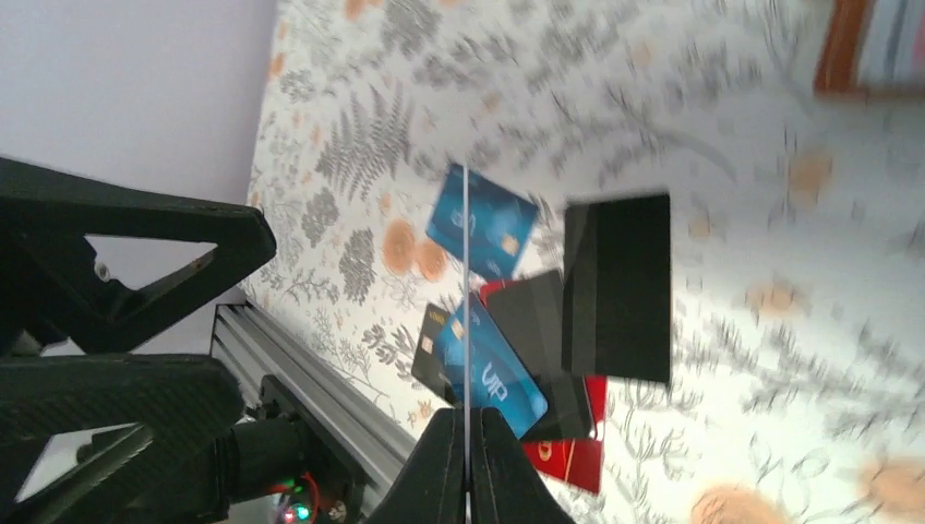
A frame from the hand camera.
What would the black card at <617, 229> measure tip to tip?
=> 8.2 cm
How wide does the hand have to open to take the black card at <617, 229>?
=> 5.1 cm
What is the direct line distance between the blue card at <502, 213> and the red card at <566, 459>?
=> 13.7 cm
